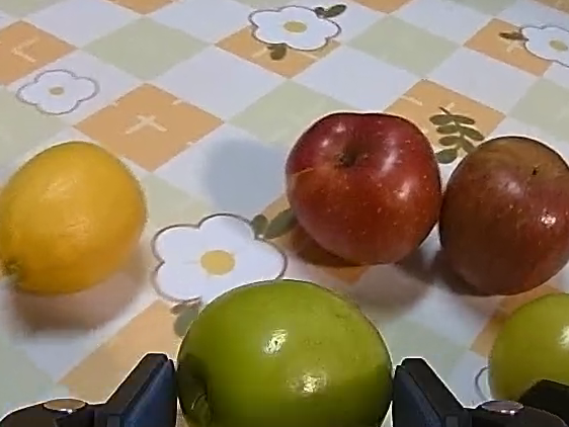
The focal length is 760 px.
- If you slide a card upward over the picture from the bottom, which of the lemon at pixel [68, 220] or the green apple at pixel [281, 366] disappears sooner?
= the green apple
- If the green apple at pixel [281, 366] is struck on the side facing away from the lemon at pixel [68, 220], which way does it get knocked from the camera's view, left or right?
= left
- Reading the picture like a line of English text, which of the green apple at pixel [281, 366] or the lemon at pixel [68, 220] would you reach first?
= the lemon
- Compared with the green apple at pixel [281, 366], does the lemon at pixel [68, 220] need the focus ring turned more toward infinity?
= yes
